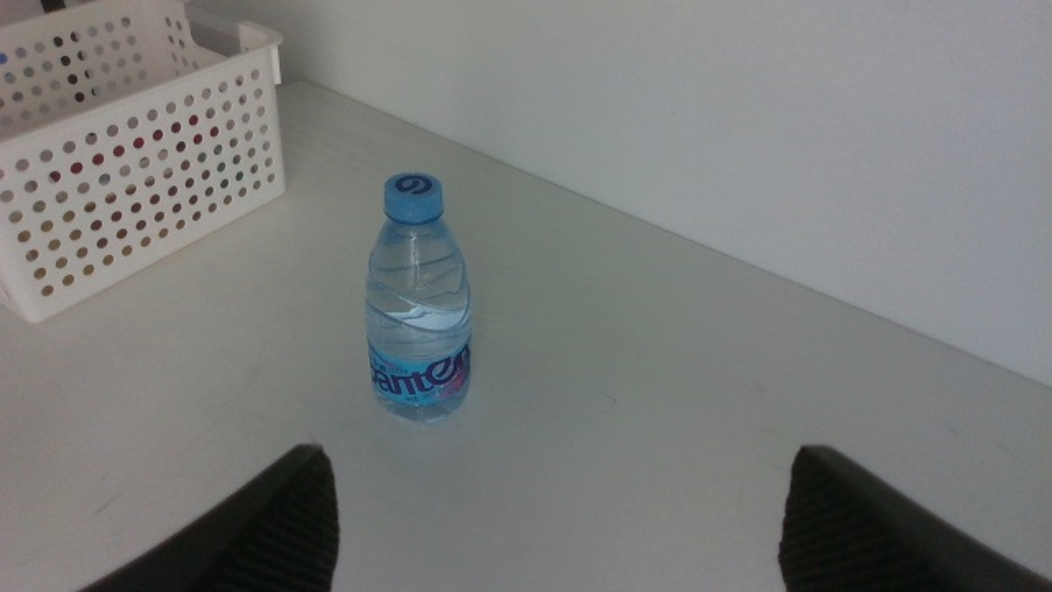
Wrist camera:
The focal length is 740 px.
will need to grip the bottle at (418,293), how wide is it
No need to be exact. around 6 centimetres
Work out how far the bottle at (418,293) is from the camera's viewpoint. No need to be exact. around 41 centimetres
